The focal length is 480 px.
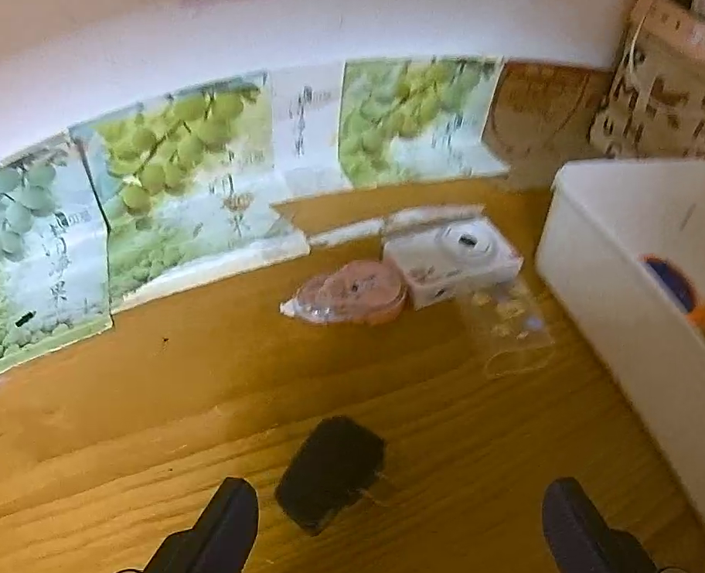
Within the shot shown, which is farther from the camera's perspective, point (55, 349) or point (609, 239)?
point (55, 349)

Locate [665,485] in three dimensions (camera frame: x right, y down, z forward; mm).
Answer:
(196, 119, 232)

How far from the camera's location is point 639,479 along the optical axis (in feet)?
0.771

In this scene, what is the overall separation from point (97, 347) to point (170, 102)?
0.180 meters

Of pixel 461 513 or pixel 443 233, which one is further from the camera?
pixel 443 233

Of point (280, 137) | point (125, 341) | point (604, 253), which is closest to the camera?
point (604, 253)

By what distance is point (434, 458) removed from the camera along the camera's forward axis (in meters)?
0.245

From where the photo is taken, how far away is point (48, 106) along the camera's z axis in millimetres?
267

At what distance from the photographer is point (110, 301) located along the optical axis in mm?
309

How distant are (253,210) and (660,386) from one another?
1.049 feet

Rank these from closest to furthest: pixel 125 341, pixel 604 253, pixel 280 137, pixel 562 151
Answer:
1. pixel 604 253
2. pixel 125 341
3. pixel 280 137
4. pixel 562 151

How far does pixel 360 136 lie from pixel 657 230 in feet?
0.967

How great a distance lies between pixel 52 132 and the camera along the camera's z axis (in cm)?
28.2

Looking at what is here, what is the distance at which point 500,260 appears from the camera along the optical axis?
32.4 centimetres

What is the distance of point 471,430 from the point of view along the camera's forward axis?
0.257 m

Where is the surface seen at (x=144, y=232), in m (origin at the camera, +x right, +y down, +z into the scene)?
(-0.167, -0.048, 0.357)

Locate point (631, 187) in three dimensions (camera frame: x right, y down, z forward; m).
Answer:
(0.224, -0.090, 0.337)

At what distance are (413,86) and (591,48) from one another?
8.36 inches

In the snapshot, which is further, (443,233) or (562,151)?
(562,151)

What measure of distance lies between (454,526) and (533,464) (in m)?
0.061

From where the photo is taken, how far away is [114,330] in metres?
0.294

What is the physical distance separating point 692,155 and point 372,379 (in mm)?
397

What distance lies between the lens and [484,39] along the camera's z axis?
1.224 feet
